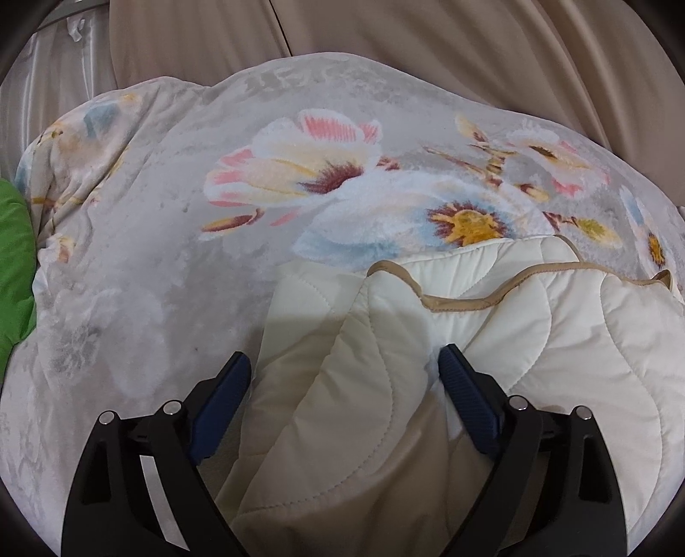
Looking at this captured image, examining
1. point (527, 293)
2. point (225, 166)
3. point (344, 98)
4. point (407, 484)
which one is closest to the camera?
point (407, 484)

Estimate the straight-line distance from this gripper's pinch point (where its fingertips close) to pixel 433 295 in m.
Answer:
0.055

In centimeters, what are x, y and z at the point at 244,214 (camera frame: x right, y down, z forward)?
(-8.2, -5.4, 20.9)

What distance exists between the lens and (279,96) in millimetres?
283

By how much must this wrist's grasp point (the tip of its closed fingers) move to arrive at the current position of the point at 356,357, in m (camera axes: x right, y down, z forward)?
(0.006, -0.003, -0.027)

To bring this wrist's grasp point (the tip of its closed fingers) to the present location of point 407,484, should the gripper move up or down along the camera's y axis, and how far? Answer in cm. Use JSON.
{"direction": "down", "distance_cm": 4.3}

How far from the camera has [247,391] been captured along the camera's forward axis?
0.372 ft

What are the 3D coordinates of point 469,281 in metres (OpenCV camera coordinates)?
(0.073, 0.001, 0.137)

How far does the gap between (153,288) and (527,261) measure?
266 millimetres

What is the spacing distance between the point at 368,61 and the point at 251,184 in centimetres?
28.6

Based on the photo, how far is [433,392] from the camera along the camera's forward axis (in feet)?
0.341

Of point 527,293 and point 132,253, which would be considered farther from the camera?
point 132,253

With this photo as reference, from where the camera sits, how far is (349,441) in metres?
0.084

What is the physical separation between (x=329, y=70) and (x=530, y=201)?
1.029ft

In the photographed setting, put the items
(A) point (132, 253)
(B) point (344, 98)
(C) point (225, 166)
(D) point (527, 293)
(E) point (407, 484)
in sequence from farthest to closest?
(B) point (344, 98) > (C) point (225, 166) > (A) point (132, 253) > (D) point (527, 293) > (E) point (407, 484)

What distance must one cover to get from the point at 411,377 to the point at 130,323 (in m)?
0.190

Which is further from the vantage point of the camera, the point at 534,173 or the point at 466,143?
the point at 466,143

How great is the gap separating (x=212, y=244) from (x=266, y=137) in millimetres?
153

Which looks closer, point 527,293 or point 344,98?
point 527,293

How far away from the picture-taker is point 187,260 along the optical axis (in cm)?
18.2

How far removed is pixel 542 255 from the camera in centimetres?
13.7

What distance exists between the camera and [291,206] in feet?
0.683

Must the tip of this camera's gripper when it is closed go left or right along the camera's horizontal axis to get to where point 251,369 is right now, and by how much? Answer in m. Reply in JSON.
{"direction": "left", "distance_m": 0.047}

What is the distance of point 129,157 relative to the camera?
10.61 inches

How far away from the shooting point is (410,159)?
0.230 metres

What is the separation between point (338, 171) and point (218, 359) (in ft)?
0.600

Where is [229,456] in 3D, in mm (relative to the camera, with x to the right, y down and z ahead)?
(-54, 85, 97)
